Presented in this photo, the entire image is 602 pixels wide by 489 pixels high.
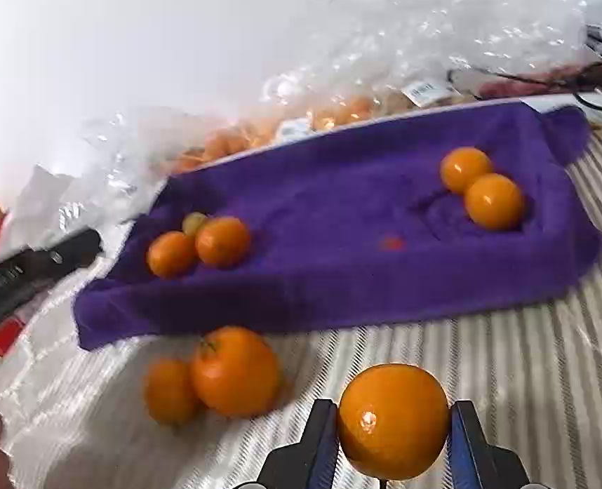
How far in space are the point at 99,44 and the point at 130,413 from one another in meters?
0.605

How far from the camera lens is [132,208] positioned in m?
0.484

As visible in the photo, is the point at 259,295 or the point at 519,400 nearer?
the point at 519,400

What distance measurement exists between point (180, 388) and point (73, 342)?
211mm

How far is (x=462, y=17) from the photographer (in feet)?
1.354

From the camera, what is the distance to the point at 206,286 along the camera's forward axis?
24.8cm

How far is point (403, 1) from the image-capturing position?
452 mm

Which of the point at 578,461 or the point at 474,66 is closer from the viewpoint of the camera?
the point at 578,461

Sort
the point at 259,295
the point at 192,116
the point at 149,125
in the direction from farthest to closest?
the point at 192,116, the point at 149,125, the point at 259,295

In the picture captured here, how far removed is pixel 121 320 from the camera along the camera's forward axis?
302 millimetres

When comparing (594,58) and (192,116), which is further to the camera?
(192,116)

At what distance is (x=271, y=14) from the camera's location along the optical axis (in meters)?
0.517

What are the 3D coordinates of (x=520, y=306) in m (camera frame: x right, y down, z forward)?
(0.104, 0.028, 0.185)

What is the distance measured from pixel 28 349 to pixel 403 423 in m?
0.449

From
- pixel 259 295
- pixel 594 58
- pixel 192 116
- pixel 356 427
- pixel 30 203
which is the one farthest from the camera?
pixel 30 203

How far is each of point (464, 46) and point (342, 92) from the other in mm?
150

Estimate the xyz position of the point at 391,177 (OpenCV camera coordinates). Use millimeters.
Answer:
(70, -54, 336)

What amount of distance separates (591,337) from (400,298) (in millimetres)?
92

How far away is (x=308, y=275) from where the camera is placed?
0.707 feet

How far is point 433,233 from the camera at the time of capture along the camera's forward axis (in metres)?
0.249

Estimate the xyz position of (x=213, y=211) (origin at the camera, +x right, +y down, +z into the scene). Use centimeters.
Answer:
(-8.8, -3.4, 42.9)

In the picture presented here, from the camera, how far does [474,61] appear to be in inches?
14.84

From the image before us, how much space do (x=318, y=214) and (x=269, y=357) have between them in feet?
0.515
